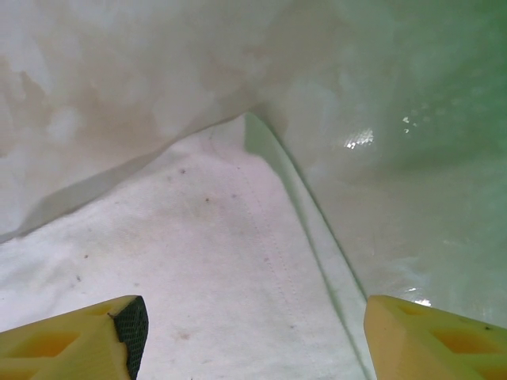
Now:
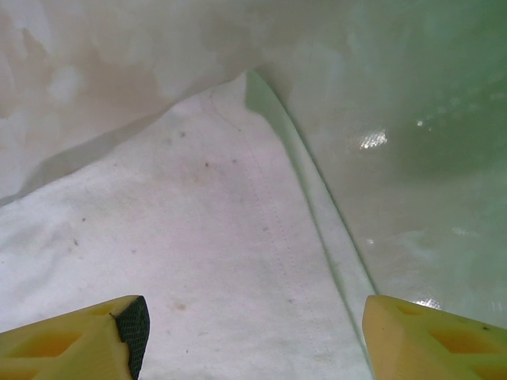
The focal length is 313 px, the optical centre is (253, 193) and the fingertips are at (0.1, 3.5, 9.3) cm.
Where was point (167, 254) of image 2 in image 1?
[170, 286]
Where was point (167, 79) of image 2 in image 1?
[166, 118]
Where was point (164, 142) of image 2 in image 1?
[164, 179]
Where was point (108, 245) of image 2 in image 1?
[111, 279]
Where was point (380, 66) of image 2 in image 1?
[372, 103]
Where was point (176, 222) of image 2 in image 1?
[178, 255]
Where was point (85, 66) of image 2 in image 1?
[84, 107]
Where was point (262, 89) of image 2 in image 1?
[260, 128]
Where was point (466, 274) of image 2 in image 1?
[459, 292]
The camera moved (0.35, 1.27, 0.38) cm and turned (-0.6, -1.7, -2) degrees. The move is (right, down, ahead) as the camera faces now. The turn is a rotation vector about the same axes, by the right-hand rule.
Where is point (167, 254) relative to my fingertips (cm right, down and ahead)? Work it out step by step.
Same point in image 1: (170, 286)
Lens distortion: small
Without the rotation = (170, 286) rotated by (0.6, 1.7, 2) degrees = (177, 279)
Disparity in y = 279 - 254 = 25 px
Pixels from centre = 279 - 193 = 86 px
Depth = (focal length * move down - pixels from centre * move ahead) / disparity = (313 * 1.27 - 86 * 0.38) / 25 = (397.51 - 32.68) / 25 = 364.83 / 25 = 14.6 cm
Right of the camera = (x - centre x) * depth / focal length = (167 - 253) * 14.6 / 313 = -4.0 cm
Down from the camera = (y - centre y) * depth / focal length = (254 - 193) * 14.6 / 313 = 2.8 cm
From the fingertips = (right, down, depth) - fingertips = (-4.0, 2.8, 14.6) - (0.1, 3.5, 9.3) = (-4.1, -0.7, 5.3) cm
Between the fingers? no
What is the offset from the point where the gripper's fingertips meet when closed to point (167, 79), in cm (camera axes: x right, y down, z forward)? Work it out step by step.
Same point in image 1: (166, 118)
Lens distortion: small
Without the rotation = (166, 118) rotated by (0.6, 1.7, 2) degrees = (178, 112)
Disparity in y = 112 - 79 = 33 px
Pixels from centre = 112 - 193 = -81 px
Depth = (focal length * move down - pixels from centre * move ahead) / disparity = (313 * 1.27 - (-81) * 0.38) / 33 = (397.51 - (-30.78)) / 33 = 428.29 / 33 = 13.0 cm
Right of the camera = (x - centre x) * depth / focal length = (167 - 253) * 13.0 / 313 = -3.6 cm
Down from the camera = (y - centre y) * depth / focal length = (79 - 193) * 13.0 / 313 = -4.7 cm
From the fingertips = (right, down, depth) - fingertips = (-3.6, -4.7, 13.0) - (0.1, 3.5, 9.3) = (-3.7, -8.2, 3.7) cm
Between the fingers? no
